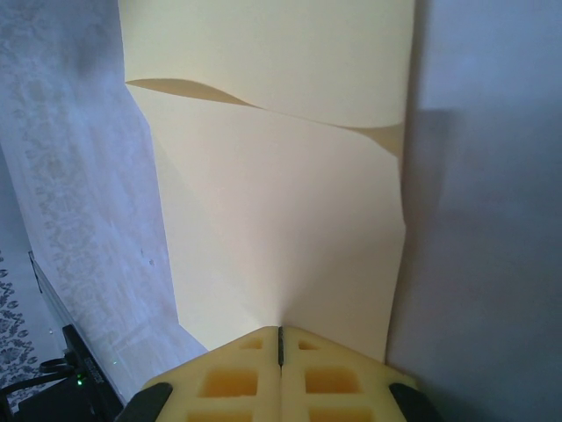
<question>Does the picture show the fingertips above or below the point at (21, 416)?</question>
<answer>In the picture, the fingertips are above the point at (21, 416).</answer>
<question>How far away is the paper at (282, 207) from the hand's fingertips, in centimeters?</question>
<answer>3.9 cm away.</answer>
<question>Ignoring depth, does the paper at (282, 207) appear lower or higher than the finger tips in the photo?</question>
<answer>In the photo, the paper at (282, 207) appears higher than the finger tips.</answer>
